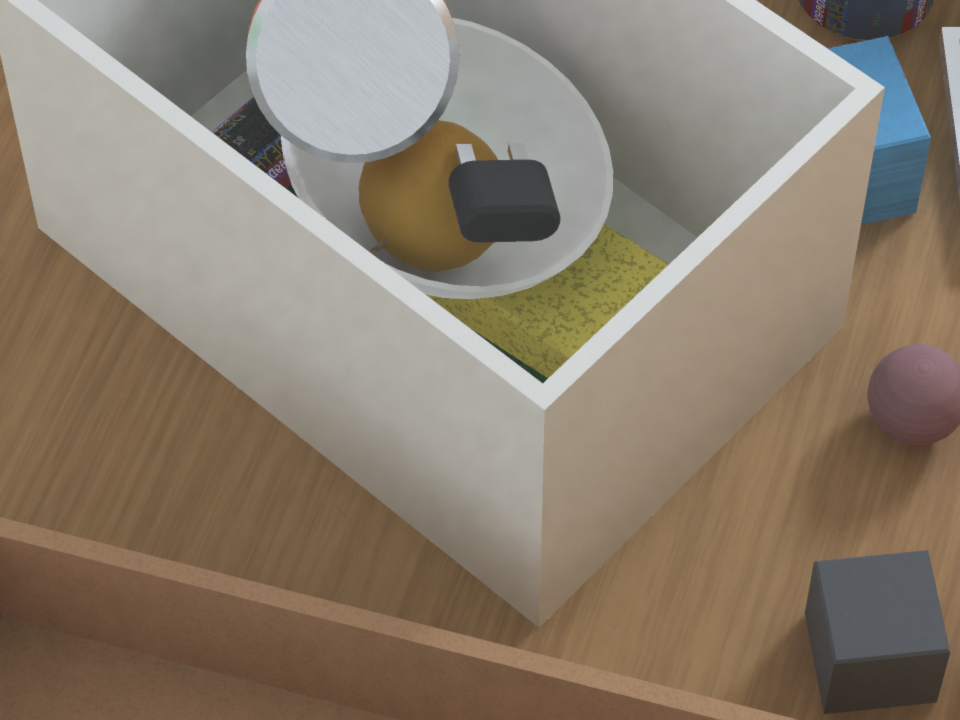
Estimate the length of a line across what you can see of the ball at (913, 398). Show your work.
Physical size ≈ 4.2 cm
Edges: (913, 344), (913, 444)
Apparent size = 444 − 344 = 100 px
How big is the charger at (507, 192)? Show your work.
Physical size ≈ 4.0 cm
Edges: (451, 194), (552, 191)
Apparent size = √((552 − 451)² + (194 − 191)²) = 101 px
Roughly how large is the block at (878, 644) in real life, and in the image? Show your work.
Physical size ≈ 6.3 cm
Edges: (869, 556), (885, 707)
Apparent size = √((885 − 869)² + (707 − 556)²) = 152 px
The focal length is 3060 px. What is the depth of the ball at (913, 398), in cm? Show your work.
Depth = focal length × physical size ÷ apparent size = 3060 × 4.2 ÷ 100 = 128.5 cm
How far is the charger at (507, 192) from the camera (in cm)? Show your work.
Depth = focal length × physical size ÷ apparent size = 3060 × 4.0 ÷ 101 = 121.2 cm
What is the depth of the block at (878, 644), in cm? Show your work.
Depth = focal length × physical size ÷ apparent size = 3060 × 6.3 ÷ 152 = 126.8 cm
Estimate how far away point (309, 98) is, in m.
1.22
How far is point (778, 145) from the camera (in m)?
1.26
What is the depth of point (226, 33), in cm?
138.1
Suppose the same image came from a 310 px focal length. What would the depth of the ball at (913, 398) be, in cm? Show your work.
Depth = focal length × physical size ÷ apparent size = 310 × 4.2 ÷ 100 = 13.0 cm
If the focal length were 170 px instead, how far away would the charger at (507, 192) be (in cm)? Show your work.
Depth = focal length × physical size ÷ apparent size = 170 × 4.0 ÷ 101 = 6.7 cm
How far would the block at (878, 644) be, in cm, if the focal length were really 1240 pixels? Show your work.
Depth = focal length × physical size ÷ apparent size = 1240 × 6.3 ÷ 152 = 51.4 cm
